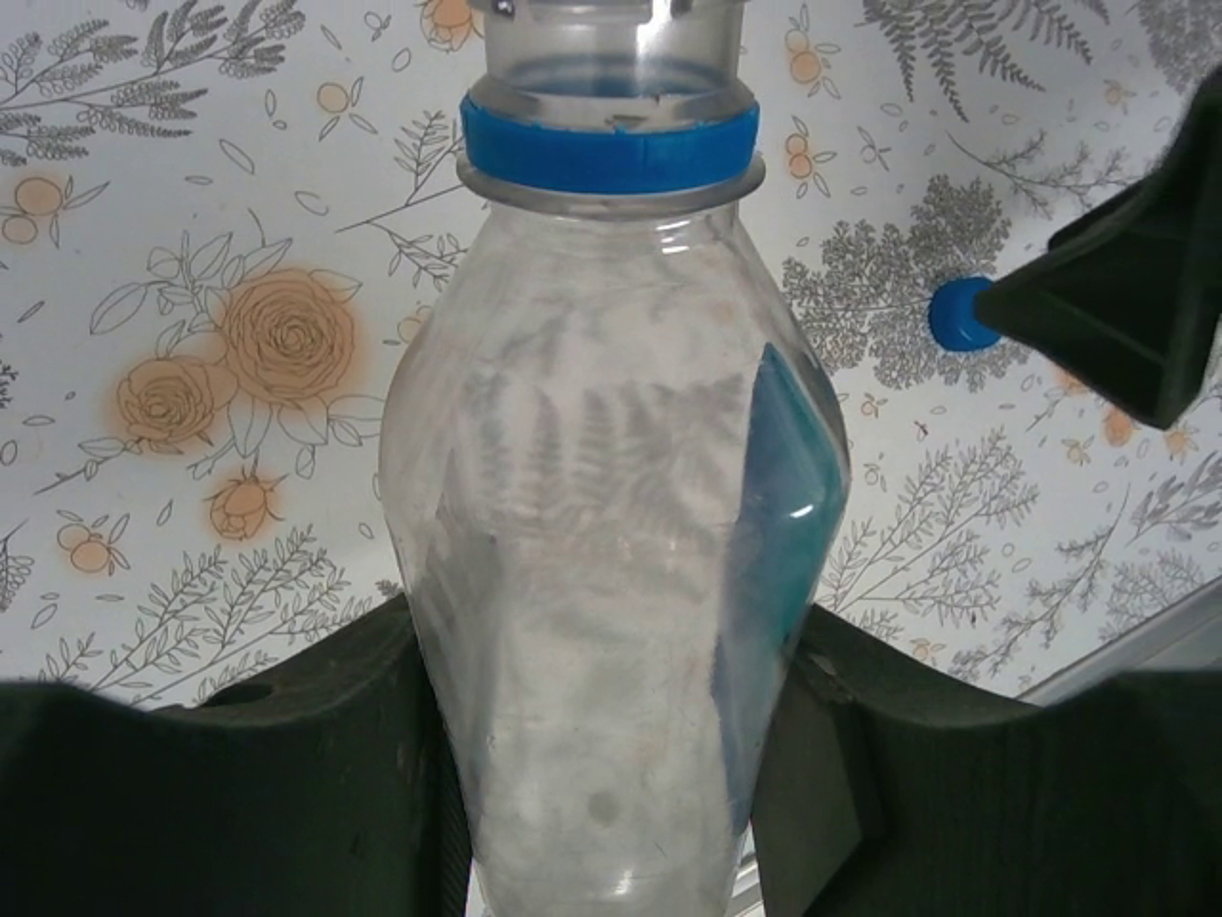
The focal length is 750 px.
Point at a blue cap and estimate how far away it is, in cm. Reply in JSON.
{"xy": [957, 329], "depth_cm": 30.2}
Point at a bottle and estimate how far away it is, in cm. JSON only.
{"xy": [617, 453], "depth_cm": 7.7}
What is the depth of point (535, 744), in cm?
9.1
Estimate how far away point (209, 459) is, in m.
0.236
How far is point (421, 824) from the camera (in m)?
0.089
